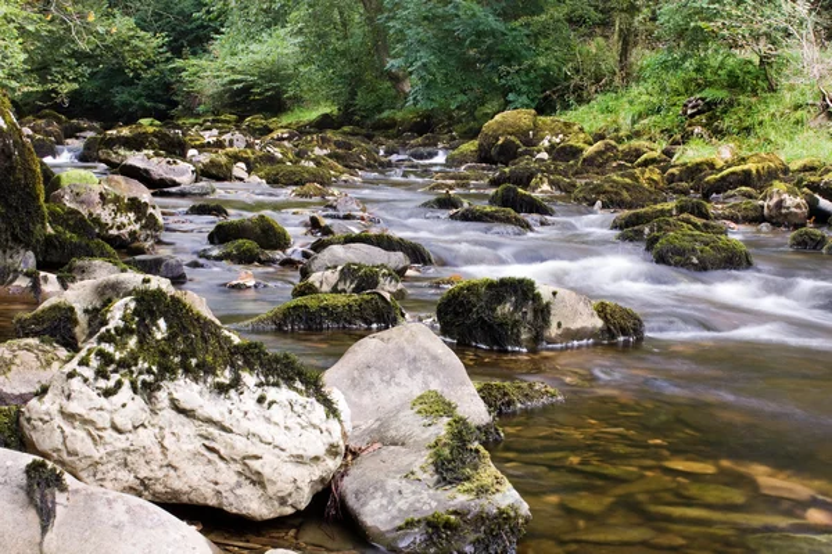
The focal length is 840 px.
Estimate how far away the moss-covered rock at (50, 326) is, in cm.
466.0
